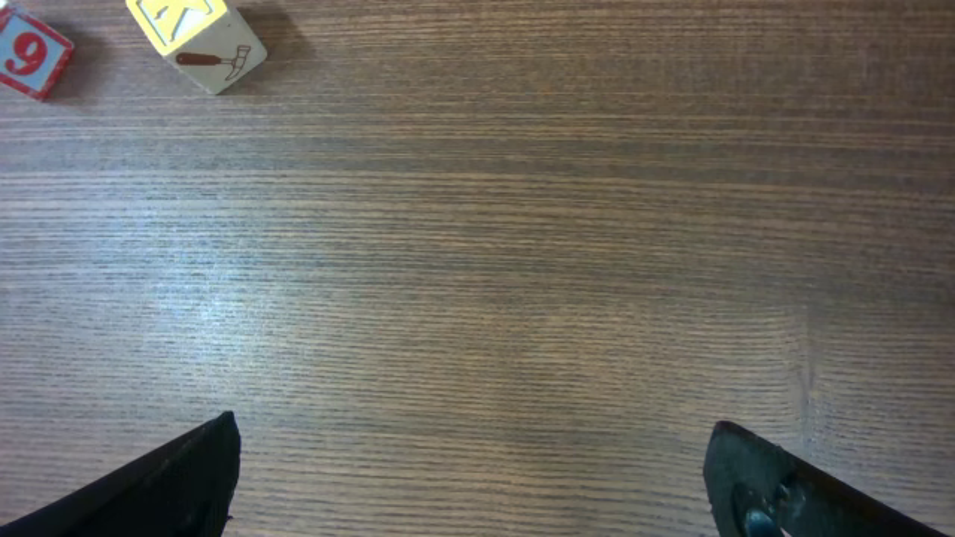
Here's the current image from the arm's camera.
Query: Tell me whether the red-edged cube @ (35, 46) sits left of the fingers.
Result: yes
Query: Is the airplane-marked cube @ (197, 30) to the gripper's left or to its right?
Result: left
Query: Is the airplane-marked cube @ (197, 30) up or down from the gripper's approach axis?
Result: up
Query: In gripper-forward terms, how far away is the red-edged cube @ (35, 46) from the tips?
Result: 0.141 m
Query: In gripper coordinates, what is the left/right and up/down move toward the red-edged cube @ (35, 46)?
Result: left: 0.178 m, up: 0.071 m
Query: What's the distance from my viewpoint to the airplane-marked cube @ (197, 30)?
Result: 0.172 m
